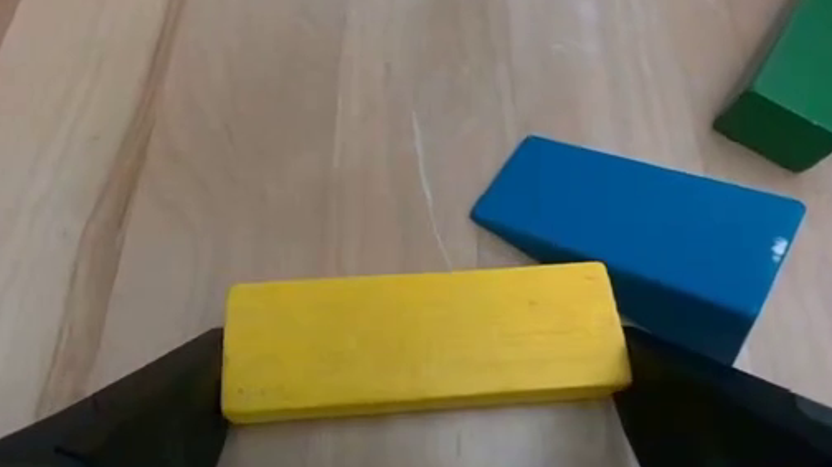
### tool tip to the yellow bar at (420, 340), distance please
The yellow bar at (420, 340) sits 1.3 cm from the gripper's fingertips.

